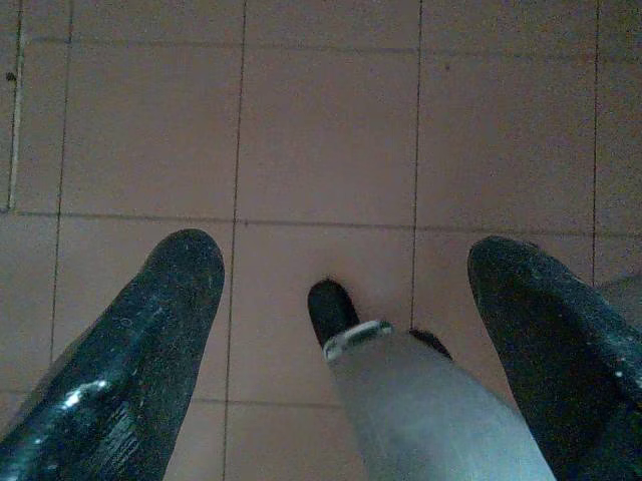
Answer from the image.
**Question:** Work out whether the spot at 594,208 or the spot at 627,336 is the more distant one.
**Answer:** The spot at 594,208.

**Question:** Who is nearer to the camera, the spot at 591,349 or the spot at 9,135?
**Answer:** The spot at 591,349.

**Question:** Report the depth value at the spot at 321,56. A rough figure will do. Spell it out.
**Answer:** Twenty-six inches.

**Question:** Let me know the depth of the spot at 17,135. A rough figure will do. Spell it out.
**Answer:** Twenty-six inches.

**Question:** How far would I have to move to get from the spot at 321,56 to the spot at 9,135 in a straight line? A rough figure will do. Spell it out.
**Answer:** Twenty-one inches.

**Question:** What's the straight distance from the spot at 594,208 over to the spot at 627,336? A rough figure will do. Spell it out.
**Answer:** Twenty-eight inches.

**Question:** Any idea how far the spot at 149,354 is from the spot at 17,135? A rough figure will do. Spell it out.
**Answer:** Thirty-one inches.

